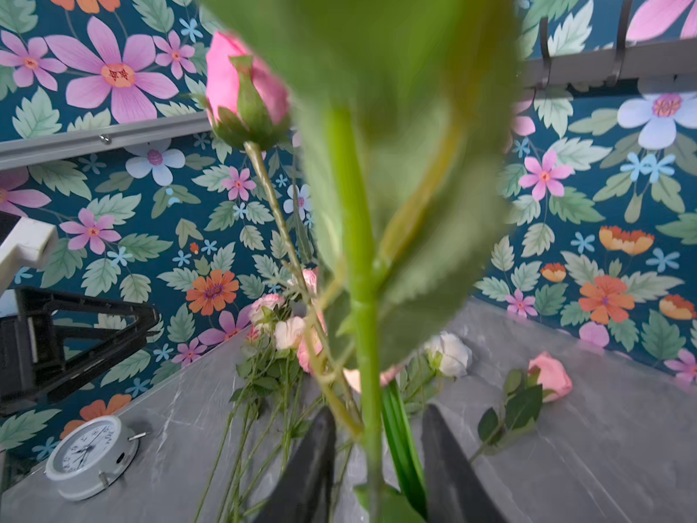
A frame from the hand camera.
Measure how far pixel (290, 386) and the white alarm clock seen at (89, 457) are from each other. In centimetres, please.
about 27.0 cm
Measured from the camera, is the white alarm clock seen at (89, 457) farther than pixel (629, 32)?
yes
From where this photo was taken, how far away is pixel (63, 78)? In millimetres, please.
about 435 mm
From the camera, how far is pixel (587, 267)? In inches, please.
about 17.4 in
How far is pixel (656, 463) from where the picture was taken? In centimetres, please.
about 32.5 cm
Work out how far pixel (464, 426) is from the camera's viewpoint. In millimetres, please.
about 401 mm
